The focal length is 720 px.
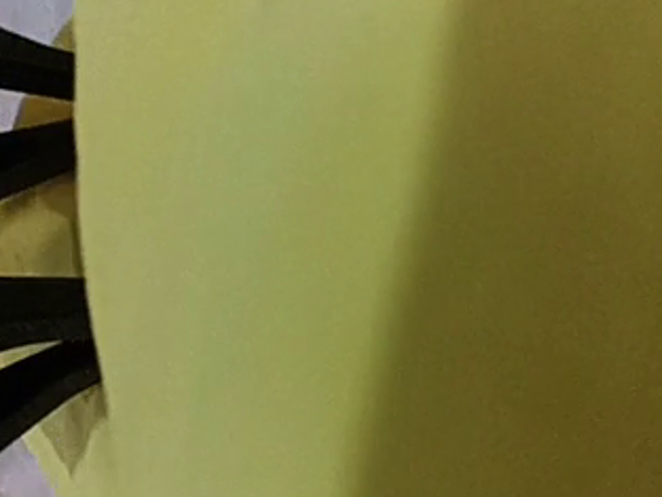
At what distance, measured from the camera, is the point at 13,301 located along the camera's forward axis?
12.6cm

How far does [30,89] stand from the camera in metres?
0.17

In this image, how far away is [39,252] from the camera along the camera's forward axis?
188 millimetres

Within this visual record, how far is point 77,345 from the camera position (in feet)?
0.49

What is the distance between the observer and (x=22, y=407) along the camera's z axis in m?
0.15

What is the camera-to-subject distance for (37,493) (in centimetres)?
34.7

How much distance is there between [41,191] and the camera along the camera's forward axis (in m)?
0.20

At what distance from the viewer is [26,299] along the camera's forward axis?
12.8 cm
